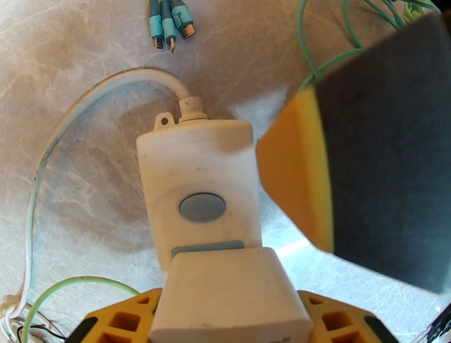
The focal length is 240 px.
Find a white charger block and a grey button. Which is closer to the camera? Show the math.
White charger block: at (222, 295), depth: about 7.1 cm
Grey button: at (202, 207), depth: about 10.0 cm
Compare the depths: 7.1 < 10.0
Closer: white charger block
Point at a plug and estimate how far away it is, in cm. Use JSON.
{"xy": [182, 17], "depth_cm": 10.3}
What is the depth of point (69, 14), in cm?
10.0
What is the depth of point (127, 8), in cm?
10.5
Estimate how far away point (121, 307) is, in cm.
7.0
